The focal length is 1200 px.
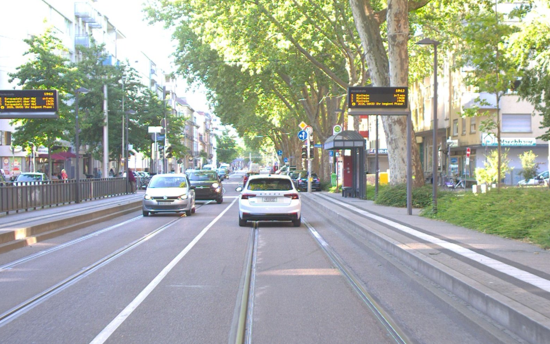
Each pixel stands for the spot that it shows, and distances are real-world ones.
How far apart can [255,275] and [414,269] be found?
2.47 metres

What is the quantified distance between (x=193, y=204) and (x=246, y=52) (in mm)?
31595

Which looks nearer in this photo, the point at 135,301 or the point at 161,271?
the point at 135,301

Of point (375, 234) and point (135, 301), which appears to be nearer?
point (135, 301)

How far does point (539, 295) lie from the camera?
11.5 meters

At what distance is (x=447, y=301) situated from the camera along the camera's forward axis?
13.0 meters

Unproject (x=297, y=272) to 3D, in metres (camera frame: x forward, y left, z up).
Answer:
(18.21, -0.34, -1.51)

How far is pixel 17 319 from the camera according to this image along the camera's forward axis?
12.4 m

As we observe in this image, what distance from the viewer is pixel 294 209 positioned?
3188 centimetres

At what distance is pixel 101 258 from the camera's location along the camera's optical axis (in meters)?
20.8

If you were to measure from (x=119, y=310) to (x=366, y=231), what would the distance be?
46.5 feet

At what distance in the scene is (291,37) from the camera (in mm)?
73600

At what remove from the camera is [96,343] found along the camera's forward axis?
34.6 ft

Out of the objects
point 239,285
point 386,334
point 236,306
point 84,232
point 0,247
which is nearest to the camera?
point 386,334

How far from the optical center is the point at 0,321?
12.4 meters

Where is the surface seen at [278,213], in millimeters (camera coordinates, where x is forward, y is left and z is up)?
(31850, -99, -1103)

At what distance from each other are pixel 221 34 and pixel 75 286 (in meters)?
56.1

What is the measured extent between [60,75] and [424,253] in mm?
55284

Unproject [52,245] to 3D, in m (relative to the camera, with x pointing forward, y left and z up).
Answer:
(24.61, 4.57, -1.49)

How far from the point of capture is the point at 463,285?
1321cm

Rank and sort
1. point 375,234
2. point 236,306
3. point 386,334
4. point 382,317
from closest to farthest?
point 386,334 < point 382,317 < point 236,306 < point 375,234

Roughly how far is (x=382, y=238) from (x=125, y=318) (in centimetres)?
1121
